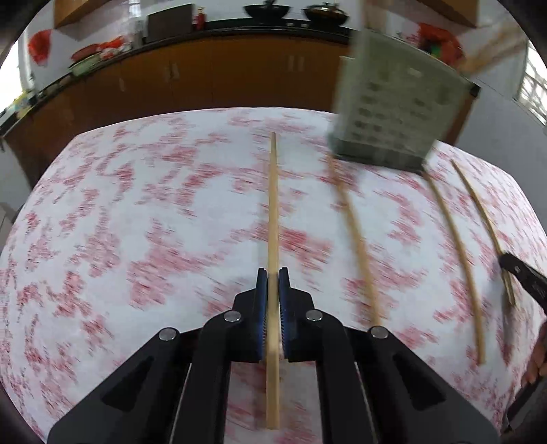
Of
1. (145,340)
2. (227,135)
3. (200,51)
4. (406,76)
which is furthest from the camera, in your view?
(200,51)

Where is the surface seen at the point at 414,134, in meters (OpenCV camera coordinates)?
(0.153, -0.095, 0.176)

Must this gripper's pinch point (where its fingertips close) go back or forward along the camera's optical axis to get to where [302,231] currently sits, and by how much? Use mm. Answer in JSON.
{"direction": "forward", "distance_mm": 23}

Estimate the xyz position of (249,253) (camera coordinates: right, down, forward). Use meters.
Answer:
(-0.016, 0.021, 0.140)

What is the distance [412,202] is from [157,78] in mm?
1462

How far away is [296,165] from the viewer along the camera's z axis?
0.659 ft

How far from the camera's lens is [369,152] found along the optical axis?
0.668 feet

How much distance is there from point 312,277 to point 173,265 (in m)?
0.093

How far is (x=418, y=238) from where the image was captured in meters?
0.153

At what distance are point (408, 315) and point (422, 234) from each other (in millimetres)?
80

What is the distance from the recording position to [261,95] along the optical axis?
1.137 metres

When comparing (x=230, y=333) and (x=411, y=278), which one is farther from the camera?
(x=411, y=278)

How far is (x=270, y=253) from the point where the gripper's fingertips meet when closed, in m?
0.016

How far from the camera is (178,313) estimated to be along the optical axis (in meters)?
0.111

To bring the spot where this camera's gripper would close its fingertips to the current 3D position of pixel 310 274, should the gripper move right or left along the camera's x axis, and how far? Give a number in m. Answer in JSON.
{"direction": "right", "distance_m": 0.025}

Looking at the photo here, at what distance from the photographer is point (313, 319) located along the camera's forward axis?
7.4cm

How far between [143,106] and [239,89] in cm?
68.1

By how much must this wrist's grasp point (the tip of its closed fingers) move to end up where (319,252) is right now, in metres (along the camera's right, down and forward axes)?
(0.032, -0.013, 0.012)

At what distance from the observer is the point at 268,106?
120.2cm

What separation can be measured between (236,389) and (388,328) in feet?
0.327

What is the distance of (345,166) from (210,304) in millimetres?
179

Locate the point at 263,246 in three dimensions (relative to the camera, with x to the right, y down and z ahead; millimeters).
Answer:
(-6, 17, 144)

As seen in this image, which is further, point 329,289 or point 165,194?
point 165,194

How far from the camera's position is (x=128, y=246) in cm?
13.5

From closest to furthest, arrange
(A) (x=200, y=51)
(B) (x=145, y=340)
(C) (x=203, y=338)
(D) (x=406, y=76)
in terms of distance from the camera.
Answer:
(C) (x=203, y=338) < (B) (x=145, y=340) < (D) (x=406, y=76) < (A) (x=200, y=51)

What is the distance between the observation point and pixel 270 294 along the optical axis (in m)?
0.119

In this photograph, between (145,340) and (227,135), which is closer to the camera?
(145,340)
